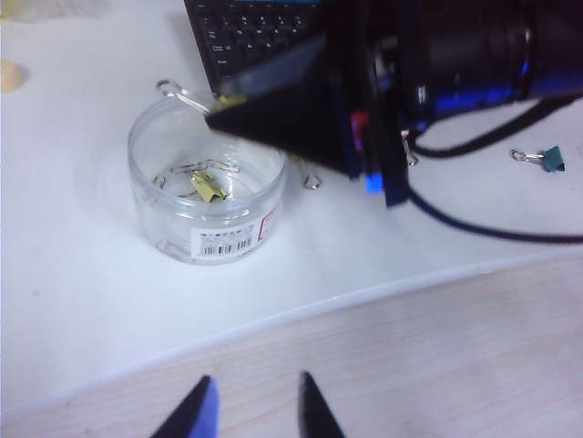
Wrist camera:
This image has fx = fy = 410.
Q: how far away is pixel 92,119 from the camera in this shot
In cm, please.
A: 34.0cm.
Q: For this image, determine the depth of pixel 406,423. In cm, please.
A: 30.6cm.
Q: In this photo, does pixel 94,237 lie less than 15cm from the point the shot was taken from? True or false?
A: False.
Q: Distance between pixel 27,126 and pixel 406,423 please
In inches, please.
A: 14.4in.
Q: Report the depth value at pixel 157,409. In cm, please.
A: 28.0cm.
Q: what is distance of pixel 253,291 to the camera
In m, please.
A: 0.279m.
